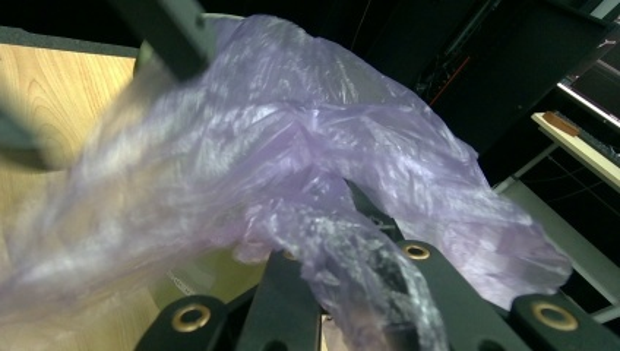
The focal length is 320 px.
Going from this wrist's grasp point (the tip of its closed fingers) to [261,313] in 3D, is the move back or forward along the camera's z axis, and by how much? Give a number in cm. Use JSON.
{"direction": "back", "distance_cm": 5.9}

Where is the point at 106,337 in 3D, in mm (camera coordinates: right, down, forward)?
(-149, 119, 231)

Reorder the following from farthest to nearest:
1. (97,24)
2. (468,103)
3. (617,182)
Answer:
(468,103) > (617,182) > (97,24)

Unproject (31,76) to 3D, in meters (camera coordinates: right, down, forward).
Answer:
(-0.323, -0.115, 0.367)

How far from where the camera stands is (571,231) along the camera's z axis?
1639mm

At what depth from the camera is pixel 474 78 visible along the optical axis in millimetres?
1771

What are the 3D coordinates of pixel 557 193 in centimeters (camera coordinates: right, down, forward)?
(136.0, 10.0, 172.7)

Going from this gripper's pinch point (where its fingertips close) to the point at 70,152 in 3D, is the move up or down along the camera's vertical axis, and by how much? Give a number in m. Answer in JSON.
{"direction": "up", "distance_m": 0.030}

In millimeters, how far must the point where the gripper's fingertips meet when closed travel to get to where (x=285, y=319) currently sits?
64

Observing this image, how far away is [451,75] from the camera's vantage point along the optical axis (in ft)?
6.329

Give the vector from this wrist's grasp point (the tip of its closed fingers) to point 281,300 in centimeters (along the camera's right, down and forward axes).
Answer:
(-1.4, 1.6, -5.6)

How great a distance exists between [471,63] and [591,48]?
2.036ft

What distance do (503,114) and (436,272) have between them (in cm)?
176.1

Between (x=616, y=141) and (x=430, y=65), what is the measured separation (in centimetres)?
94.9

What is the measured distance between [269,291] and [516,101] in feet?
5.796

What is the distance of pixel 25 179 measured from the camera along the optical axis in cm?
28.5

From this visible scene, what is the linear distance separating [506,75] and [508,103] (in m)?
0.159

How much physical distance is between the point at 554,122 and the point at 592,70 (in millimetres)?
405

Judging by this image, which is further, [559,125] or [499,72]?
[499,72]

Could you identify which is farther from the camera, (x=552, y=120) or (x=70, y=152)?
(x=552, y=120)

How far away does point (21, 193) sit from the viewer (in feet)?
0.899

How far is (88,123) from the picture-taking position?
359mm

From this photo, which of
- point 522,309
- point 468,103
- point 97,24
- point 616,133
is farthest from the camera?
point 468,103

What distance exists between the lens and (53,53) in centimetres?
41.0

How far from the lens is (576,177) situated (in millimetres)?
1659

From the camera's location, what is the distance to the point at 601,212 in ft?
5.296

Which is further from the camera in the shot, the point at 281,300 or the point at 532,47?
the point at 532,47
